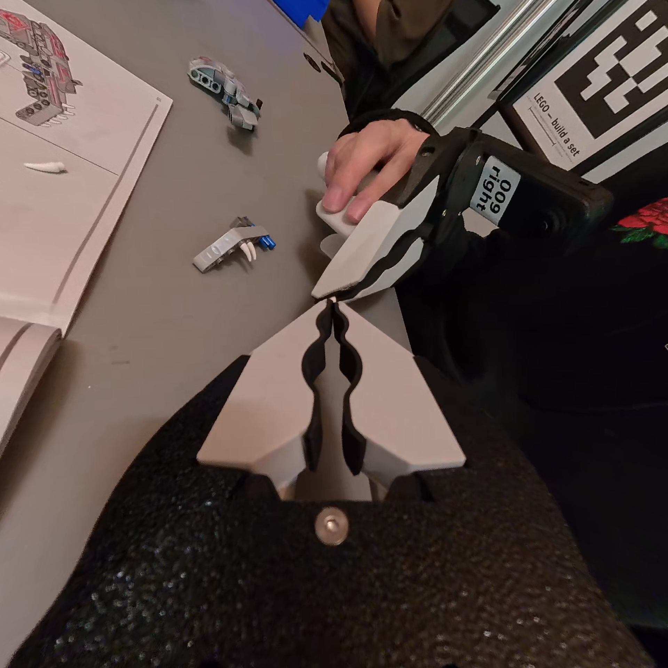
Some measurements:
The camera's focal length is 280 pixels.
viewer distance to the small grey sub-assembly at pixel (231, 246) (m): 0.16
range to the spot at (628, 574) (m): 0.17
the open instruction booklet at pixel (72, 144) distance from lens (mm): 142
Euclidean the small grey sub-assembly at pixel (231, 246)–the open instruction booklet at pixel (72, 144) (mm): 88
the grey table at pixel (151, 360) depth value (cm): 12
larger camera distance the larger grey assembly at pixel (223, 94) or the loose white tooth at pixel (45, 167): larger grey assembly
